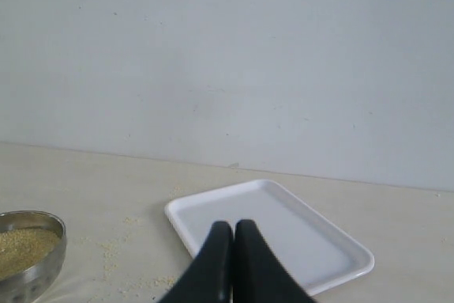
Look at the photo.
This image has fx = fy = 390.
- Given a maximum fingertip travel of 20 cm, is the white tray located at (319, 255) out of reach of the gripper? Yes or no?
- yes
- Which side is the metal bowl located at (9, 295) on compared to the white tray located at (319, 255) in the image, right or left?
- left
